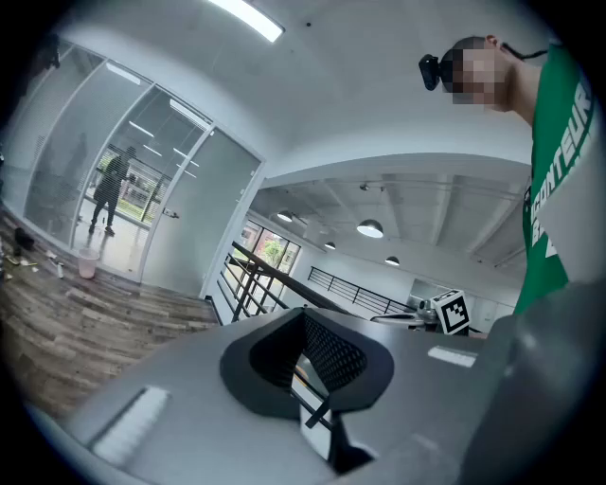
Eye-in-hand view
Query: Find a door and give the pixel.
Result: (204,227)
Query: Is the spot at (197,247) more than 12 feet from where the picture was taken?
Result: no
